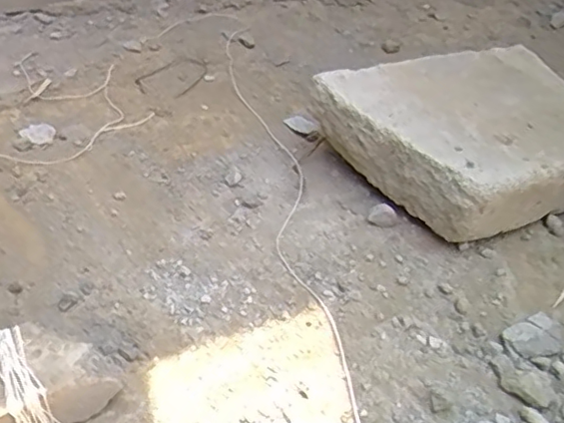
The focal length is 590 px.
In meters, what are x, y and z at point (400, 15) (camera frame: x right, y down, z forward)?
(0.186, -0.308, 0.922)

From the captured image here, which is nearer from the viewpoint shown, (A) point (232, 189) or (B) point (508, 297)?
(B) point (508, 297)

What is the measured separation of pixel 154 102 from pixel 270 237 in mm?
259

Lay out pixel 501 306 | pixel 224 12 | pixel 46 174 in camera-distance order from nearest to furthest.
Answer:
pixel 501 306 → pixel 46 174 → pixel 224 12

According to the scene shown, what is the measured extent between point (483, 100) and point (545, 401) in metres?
0.290

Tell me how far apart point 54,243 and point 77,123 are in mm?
180

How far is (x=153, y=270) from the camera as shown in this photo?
489mm

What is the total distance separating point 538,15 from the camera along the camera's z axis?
0.963 m

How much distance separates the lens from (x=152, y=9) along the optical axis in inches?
33.83

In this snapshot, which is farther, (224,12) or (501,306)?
(224,12)

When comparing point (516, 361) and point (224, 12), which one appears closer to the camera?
point (516, 361)

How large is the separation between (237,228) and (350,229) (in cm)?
10.5

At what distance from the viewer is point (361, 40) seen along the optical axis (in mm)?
840

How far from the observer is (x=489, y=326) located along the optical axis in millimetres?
470

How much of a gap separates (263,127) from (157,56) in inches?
8.27

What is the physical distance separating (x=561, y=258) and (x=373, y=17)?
0.520 m

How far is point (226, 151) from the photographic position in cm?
62.2

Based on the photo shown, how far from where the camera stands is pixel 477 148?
51.4 cm

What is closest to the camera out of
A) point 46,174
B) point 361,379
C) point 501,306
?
point 361,379

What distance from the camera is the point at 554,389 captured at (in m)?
0.424

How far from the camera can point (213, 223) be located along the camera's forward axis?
0.538m

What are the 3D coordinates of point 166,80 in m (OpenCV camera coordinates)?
(-0.142, -0.161, 0.722)

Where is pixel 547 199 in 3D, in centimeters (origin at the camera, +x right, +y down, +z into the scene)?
(24.2, -1.1, 53.4)
